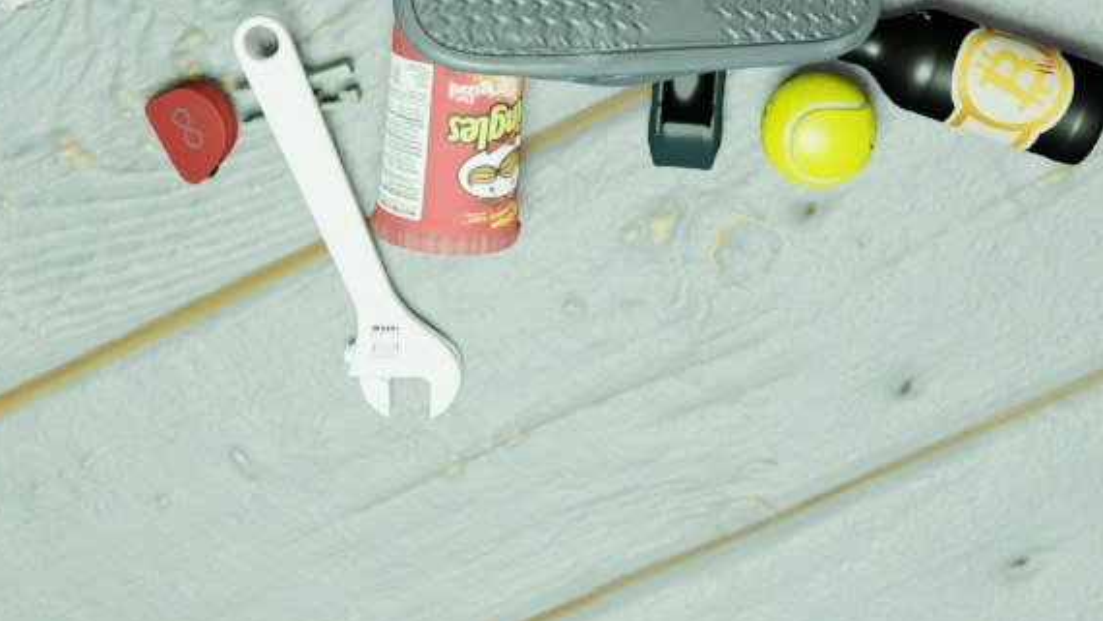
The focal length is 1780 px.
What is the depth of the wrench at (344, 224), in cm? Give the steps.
Edges: (234, 30), (438, 417)
Actual size across the line of sight ≈ 26.1 cm
Size in pixels = √((438 - 234)² + (417 - 30)²) = 437 px
Distance = focal length × actual size / size in pixels = 1780 × 26.1 / 437 = 106.3 cm
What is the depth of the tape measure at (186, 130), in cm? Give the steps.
Edges: (162, 89), (212, 176)
Actual size across the line of sight ≈ 6.0 cm
Size in pixels = √((212 - 162)² + (176 - 89)²) = 100 px
Distance = focal length × actual size / size in pixels = 1780 × 6.0 / 100 = 106.8 cm
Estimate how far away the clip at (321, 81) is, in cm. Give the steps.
Edges: (232, 102), (356, 76)
Actual size across the line of sight ≈ 7.6 cm
Size in pixels = √((356 - 232)² + (102 - 76)²) = 127 px
Distance = focal length × actual size / size in pixels = 1780 × 7.6 / 127 = 106.5 cm
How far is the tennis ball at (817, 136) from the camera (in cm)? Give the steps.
Edges: (817, 71), (817, 188)
Actual size across the line of sight ≈ 6.6 cm
Size in pixels = 188 - 71 = 117 px
Distance = focal length × actual size / size in pixels = 1780 × 6.6 / 117 = 100.4 cm
